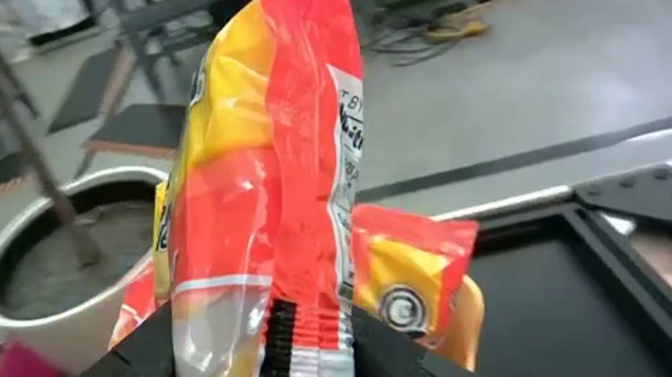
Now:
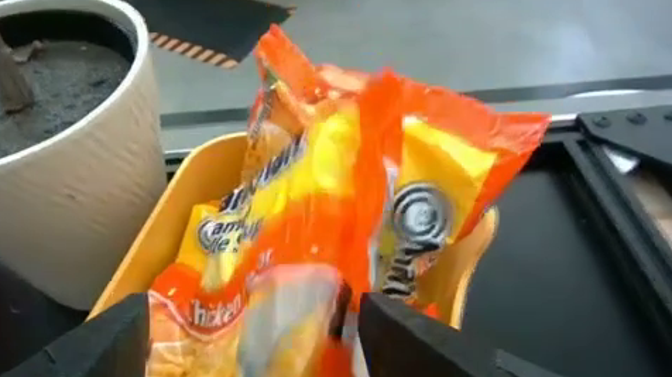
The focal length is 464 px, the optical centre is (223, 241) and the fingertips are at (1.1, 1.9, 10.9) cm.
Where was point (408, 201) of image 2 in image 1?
[390, 299]
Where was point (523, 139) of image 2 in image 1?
[463, 242]
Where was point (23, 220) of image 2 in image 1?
[96, 349]
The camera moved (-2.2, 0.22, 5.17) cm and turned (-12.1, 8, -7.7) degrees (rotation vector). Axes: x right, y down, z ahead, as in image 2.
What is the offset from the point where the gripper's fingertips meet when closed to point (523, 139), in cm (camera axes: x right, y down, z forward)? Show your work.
Same point in image 1: (463, 242)
Lens distortion: small
Corrected for the turn = (463, 242) rotated by (12.1, -8, 7.7) degrees = (393, 173)
Shift in x = 393 - 523 = -130 px
Pixels from centre = 393 - 223 = 170 px
Depth = (focal length · move right - pixels from centre · move ahead) / shift = (464 · (-2.2) - 170 · 5.17) / (-130) = (-1020.8 - 878.9) / (-130) = -1899.7 / (-130) = 14.6 cm
Right of the camera ≈ 9.6 cm
Down from the camera ≈ -3.3 cm
From the fingertips = (right, down, depth) - fingertips = (9.6, -3.3, 14.6) - (1.1, 1.9, 10.9) = (8.5, -5.2, 3.7) cm
Would closing now pinch that exact spot? no
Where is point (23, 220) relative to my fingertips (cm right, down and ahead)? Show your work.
Same point in image 1: (96, 349)
Lens distortion: small
Corrected for the turn = (96, 349) rotated by (12.1, -8, 7.7) degrees = (20, 229)
Shift in y = 229 - 220 = 9 px, too small to triangulate
Depth ≈ 19.0 cm
Right of the camera = (x - centre x) · depth / focal length = (23 - 223) · 19.0 / 464 = -8.2 cm
Down from the camera = (y - centre y) · depth / focal length = (220 - 241) · 19.0 / 464 = -0.9 cm
From the fingertips = (right, down, depth) - fingertips = (-8.2, -0.9, 19.0) - (1.1, 1.9, 10.9) = (-9.3, -2.8, 8.1) cm
Would closing now pinch that exact spot? no
